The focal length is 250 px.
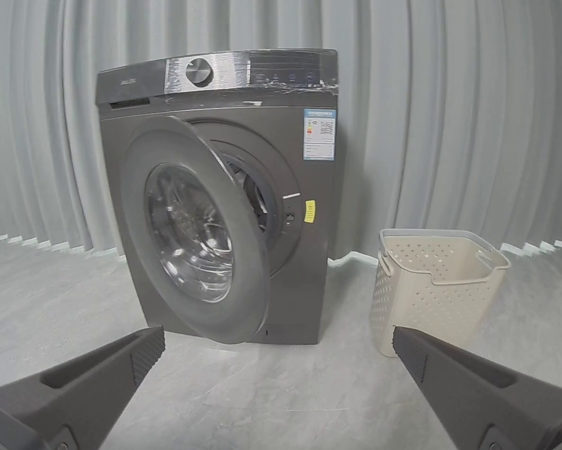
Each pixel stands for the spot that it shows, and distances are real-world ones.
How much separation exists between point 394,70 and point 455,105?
35.4cm

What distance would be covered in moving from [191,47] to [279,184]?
829 mm

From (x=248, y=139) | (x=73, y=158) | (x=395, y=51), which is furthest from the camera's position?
(x=73, y=158)

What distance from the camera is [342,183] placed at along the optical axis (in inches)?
43.14

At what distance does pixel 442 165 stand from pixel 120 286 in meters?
1.654

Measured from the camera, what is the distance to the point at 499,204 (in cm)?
112.9

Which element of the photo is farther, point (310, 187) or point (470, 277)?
point (470, 277)

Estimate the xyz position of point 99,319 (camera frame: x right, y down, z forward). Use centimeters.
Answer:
(-71.1, 38.8, 80.5)

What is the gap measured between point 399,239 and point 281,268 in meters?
0.436

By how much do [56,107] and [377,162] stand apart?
1.694 metres

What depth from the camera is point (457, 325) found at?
637mm

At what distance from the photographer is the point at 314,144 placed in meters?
0.513

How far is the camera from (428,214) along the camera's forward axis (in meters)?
1.170

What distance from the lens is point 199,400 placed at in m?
0.582

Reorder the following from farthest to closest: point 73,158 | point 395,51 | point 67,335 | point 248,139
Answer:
point 73,158 > point 395,51 > point 67,335 > point 248,139

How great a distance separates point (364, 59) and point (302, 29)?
0.983 ft

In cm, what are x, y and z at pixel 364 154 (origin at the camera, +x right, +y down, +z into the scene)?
(39.4, -32.7, 109.0)

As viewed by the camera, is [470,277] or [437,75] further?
[437,75]

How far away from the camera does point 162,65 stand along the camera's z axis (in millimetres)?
451

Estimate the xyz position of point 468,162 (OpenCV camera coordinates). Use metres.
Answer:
(0.965, -0.304, 1.055)

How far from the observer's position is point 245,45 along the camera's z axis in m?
0.854

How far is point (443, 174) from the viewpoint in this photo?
1.082m

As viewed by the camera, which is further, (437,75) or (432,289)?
(437,75)
